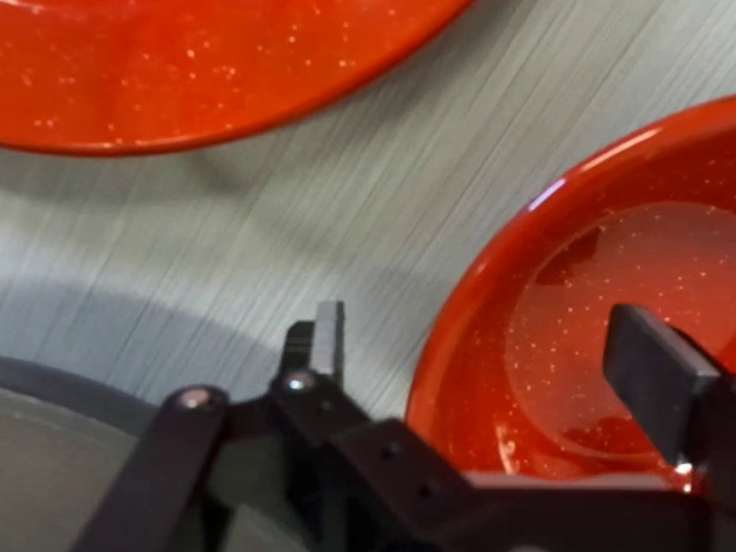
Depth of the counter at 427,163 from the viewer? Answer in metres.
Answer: It's about 0.180 metres away.
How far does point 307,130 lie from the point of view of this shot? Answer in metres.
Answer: That's 0.175 metres.
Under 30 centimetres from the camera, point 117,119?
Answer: Yes
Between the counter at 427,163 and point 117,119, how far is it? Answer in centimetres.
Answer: I get 8.3 centimetres.
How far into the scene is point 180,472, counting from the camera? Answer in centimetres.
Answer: 9.5 centimetres or so.
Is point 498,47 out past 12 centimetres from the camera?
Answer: Yes
